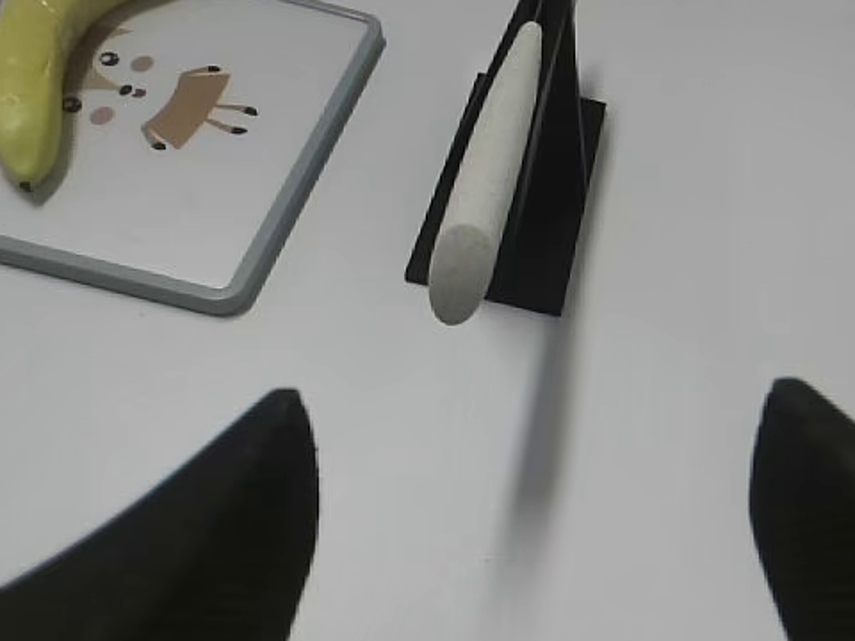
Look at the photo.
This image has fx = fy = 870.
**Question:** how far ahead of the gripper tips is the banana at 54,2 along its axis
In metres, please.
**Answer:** Approximately 0.36 metres.

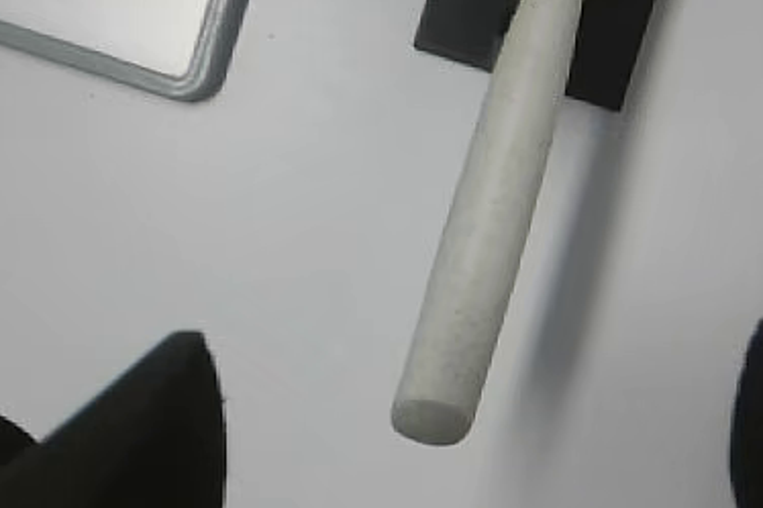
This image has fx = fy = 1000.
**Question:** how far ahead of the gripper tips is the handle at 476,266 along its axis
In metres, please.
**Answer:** Approximately 0.09 metres.

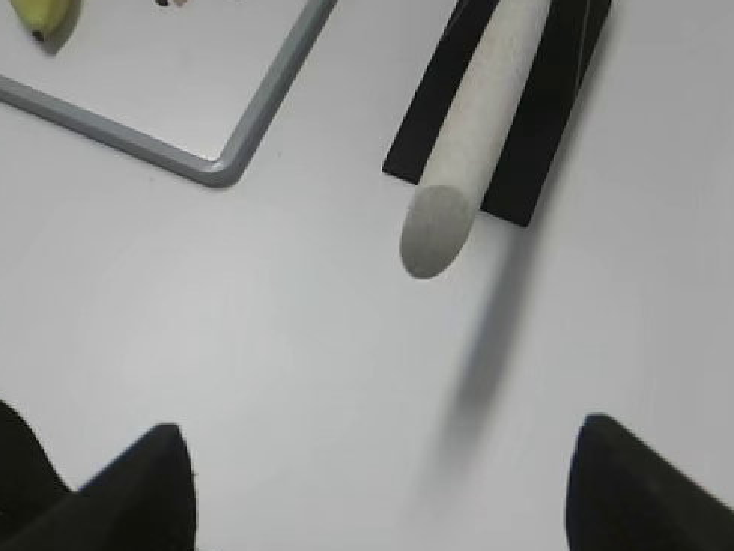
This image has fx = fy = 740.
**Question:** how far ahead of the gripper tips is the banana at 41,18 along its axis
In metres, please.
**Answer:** Approximately 0.28 metres.

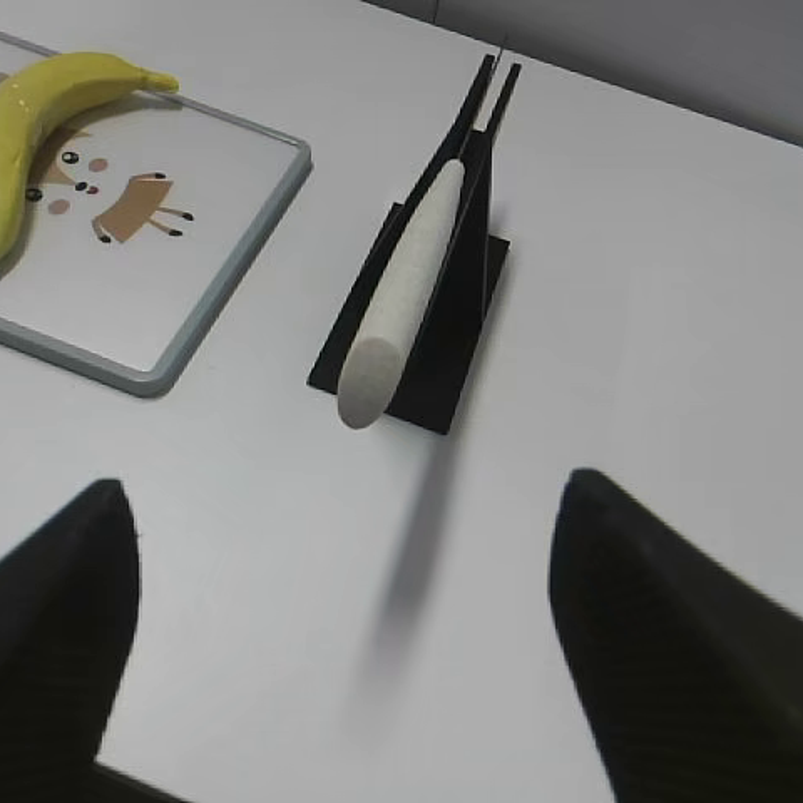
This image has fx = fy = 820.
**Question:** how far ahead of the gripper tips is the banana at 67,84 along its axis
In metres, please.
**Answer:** Approximately 0.41 metres.

